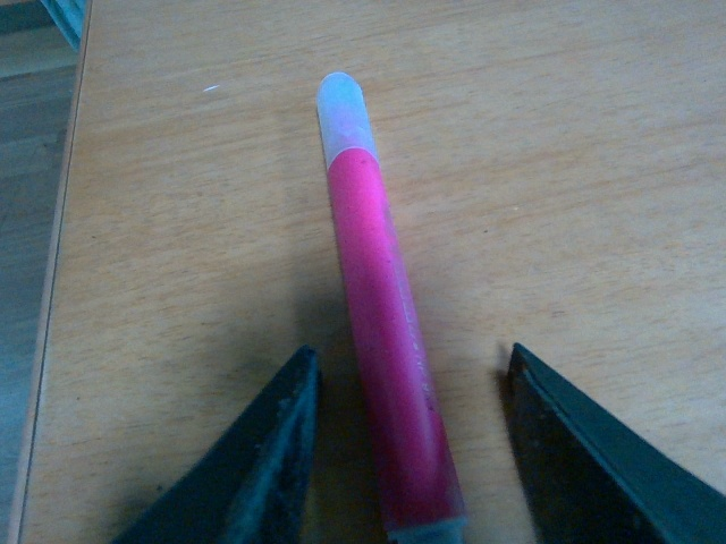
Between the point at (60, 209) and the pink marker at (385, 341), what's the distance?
4.6 inches

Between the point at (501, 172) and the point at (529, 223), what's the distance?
0.8 inches

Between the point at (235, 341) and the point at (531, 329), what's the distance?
2.9 inches

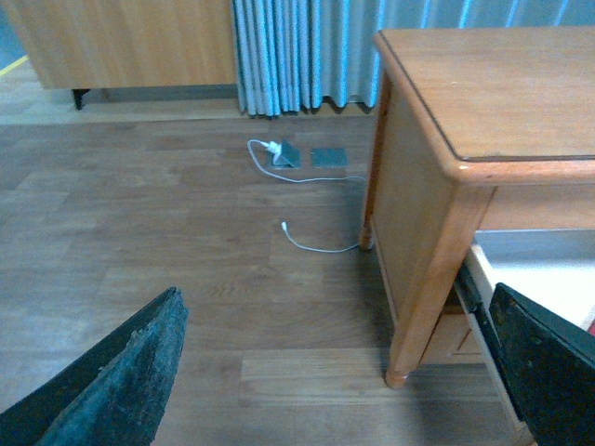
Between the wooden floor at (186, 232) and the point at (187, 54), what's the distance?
33.2 inches

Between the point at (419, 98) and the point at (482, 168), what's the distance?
5.7 inches

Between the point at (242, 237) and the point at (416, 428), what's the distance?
24.0 inches

